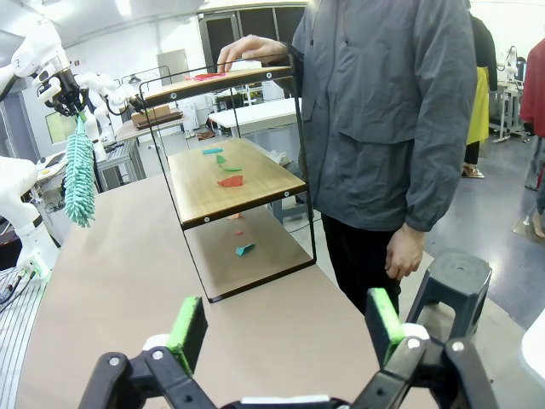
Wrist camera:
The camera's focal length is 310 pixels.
Depth reading at the dark stool at (x=446, y=278), in mm? Tell me briefly.
I'd estimate 979 millimetres.
Depth reading at the duster at (x=81, y=169), in mm? Tell me briefly.
I'd estimate 700 millimetres.
Depth reading at the spot at (x=166, y=271), in mm? Tell me briefly.
I'd estimate 598 millimetres.
Depth reading at the spot at (x=461, y=296), in mm? Tell me briefly.
I'd estimate 911 millimetres.
Depth reading at the spot at (x=59, y=72), in mm? Tell me briefly.
I'd estimate 662 millimetres.
Depth reading at the spot at (x=519, y=225), in mm? Tell me briefly.
I'd estimate 1692 millimetres.
In three-dimensional space, how far apart are the dark stool at (x=446, y=278) and the duster at (x=81, y=169), in mm? Tell me briefly.
Somewhere around 1230 millimetres.
Depth check: which is nearer the camera, the spot at (x=506, y=206) or the spot at (x=157, y=22)? Tell me briefly.
The spot at (x=506, y=206) is in front.
